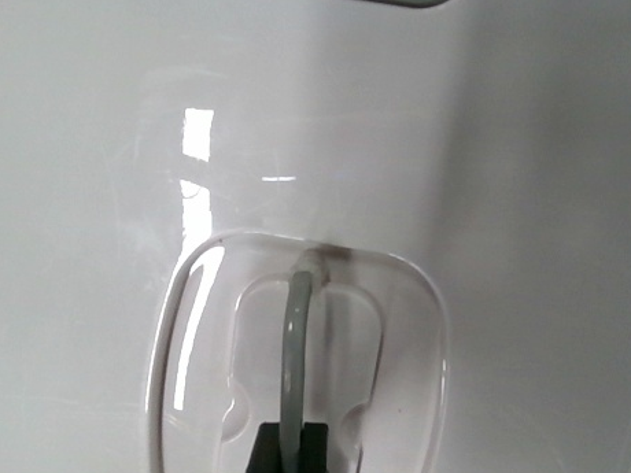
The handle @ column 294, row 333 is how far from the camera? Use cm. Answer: 16.0cm.
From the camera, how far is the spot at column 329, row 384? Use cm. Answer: Around 18.2cm.
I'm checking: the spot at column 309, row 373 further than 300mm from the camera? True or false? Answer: false
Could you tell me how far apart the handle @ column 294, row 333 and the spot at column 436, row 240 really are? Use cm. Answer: About 5.5cm.
